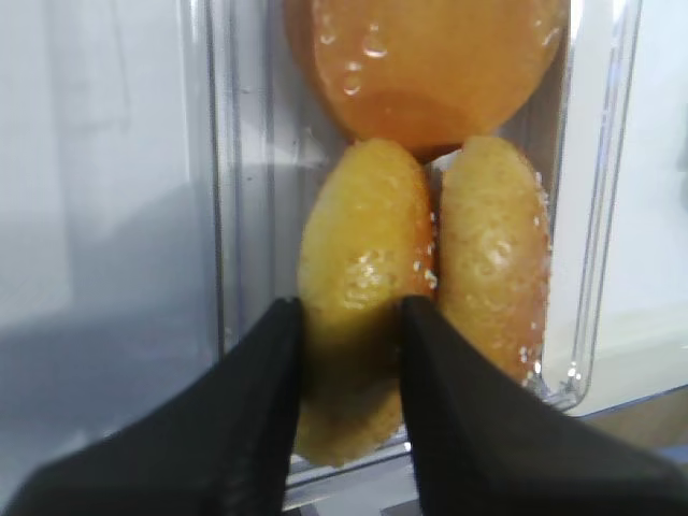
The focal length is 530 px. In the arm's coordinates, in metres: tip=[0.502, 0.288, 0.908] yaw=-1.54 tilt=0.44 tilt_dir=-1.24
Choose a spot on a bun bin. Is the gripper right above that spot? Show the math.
Bun bin: at (220, 215)
Going straight down, the gripper lands at: (350, 354)
Gap right in the image ~ -0.012 m
Gap up in the image ~ 0.019 m
Image right, in the arm's axes = (cos(yaw), sin(yaw)) = (cos(-1.54), sin(-1.54)) = (0.031, -1.000)
Image up, in the arm's axes = (-sin(yaw), cos(yaw)) = (1.000, 0.031)
Move = gap right * image right + gap up * image up = -0.012 * (0.031, -1.000) + 0.019 * (1.000, 0.031) = (0.019, 0.013) m
Target = tip + move = (0.502, 0.288) + (0.019, 0.013) = (0.521, 0.301) m
Length of the move = sqrt(0.019**2 + 0.013**2) = 0.023 m
Lined up (within 0.02 m)? 0.023 >= 0.02, so no
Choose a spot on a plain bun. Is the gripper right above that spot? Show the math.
Plain bun: at (425, 65)
Going straight down, the gripper lands at: (350, 354)
Gap right in the image ~ 0.046 m
Gap up in the image ~ 0.067 m
Image right, in the arm's axes = (cos(yaw), sin(yaw)) = (cos(-1.54), sin(-1.54)) = (0.031, -1.000)
Image up, in the arm's axes = (-sin(yaw), cos(yaw)) = (1.000, 0.031)
Move = gap right * image right + gap up * image up = 0.046 * (0.031, -1.000) + 0.067 * (1.000, 0.031) = (0.068, -0.044) m
Target = tip + move = (0.502, 0.288) + (0.068, -0.044) = (0.570, 0.244) m
Length of the move = sqrt(0.068**2 + (-0.044)**2) = 0.081 m
Lined up (within 0.02 m)? 0.081 >= 0.02, so no
